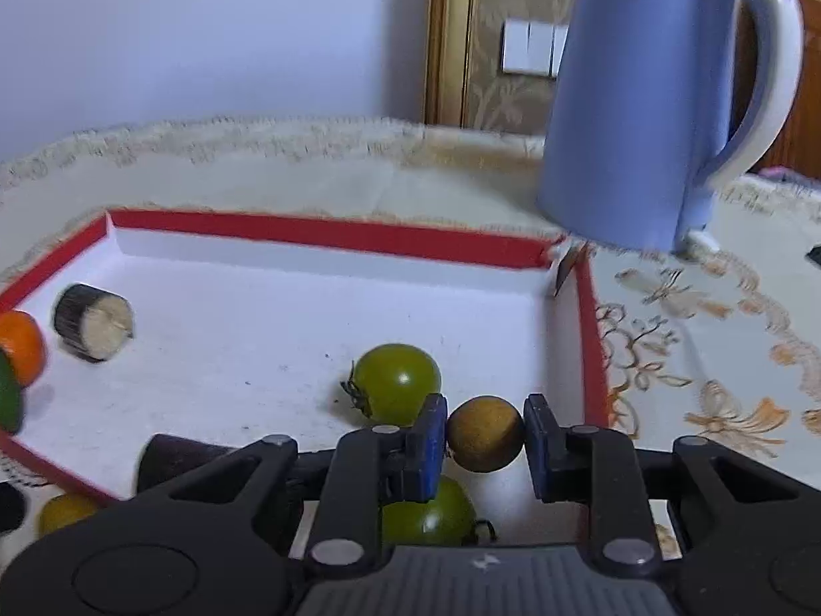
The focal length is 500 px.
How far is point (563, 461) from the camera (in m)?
0.09
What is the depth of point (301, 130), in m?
0.56
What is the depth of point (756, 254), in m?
0.37
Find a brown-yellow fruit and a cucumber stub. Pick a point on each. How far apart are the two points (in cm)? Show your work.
Brown-yellow fruit: pixel (484, 430), depth ≈ 12.5 cm
Cucumber stub: pixel (92, 319), depth ≈ 18.4 cm
Gap across the image ≈ 18.9 cm
Depth gap = 18.4 - 12.5 = 5.9 cm
Total distance = sqrt(gap across the image^2 + depth gap^2) = sqrt(18.9^2 + 5.9^2) = 19.8 cm
